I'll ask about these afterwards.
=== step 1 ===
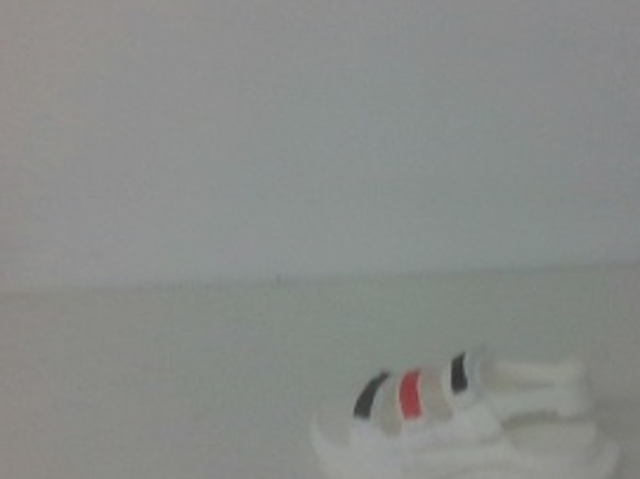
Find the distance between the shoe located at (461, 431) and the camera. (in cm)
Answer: 43.7 centimetres
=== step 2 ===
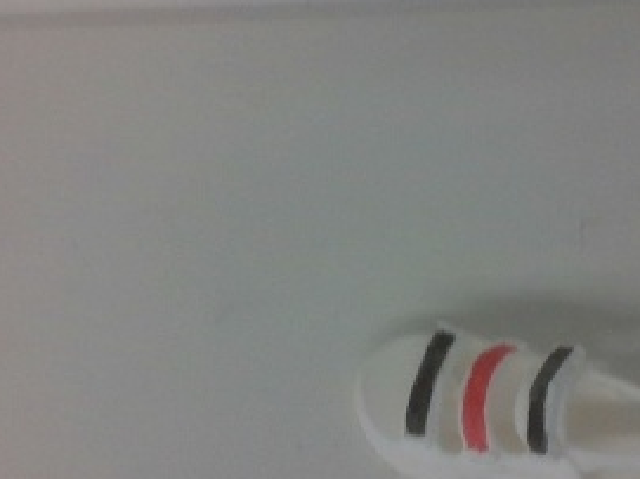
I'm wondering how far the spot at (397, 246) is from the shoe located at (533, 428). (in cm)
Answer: 11.7 centimetres
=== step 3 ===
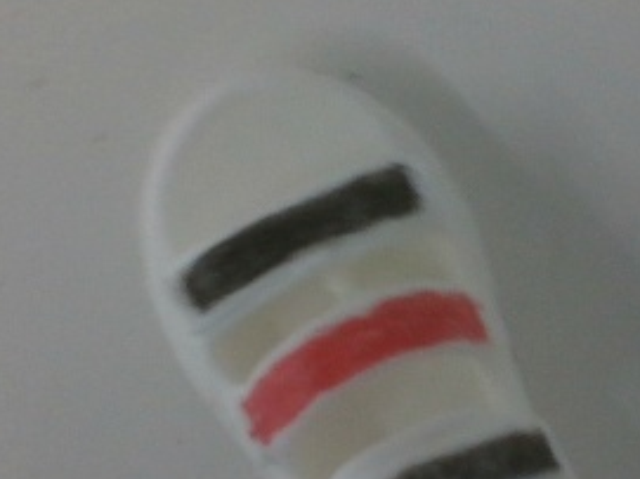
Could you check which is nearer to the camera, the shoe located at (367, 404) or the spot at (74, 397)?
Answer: the shoe located at (367, 404)
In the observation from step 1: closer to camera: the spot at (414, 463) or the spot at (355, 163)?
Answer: the spot at (414, 463)
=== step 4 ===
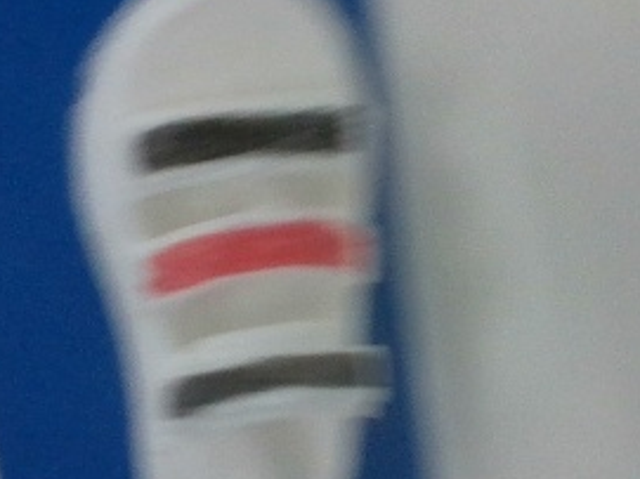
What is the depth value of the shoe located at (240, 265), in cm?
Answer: 19.8 centimetres
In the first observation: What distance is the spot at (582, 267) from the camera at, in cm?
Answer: 67.2 centimetres
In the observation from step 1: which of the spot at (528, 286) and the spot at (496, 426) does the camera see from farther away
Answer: the spot at (528, 286)
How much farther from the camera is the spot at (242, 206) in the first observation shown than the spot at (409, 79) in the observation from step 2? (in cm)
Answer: 16.6 centimetres
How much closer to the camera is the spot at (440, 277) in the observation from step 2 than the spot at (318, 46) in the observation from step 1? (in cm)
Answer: 18.1 centimetres
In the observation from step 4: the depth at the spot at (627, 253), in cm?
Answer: 27.1 centimetres
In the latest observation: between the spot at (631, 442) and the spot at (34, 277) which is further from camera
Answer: the spot at (631, 442)
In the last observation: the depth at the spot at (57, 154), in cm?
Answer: 22.0 centimetres
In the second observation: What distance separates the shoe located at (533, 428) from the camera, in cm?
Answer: 35.0 centimetres
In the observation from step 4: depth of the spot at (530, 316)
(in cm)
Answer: 26.8 centimetres
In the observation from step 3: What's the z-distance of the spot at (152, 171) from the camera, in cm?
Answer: 19.1 centimetres
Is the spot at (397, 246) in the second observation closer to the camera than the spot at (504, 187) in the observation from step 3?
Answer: nope
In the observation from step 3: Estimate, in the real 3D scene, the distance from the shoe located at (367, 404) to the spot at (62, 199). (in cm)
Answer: 7.1 centimetres
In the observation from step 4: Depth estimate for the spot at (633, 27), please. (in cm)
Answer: 25.1 centimetres
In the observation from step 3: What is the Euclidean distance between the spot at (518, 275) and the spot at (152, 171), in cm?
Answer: 7.2 centimetres
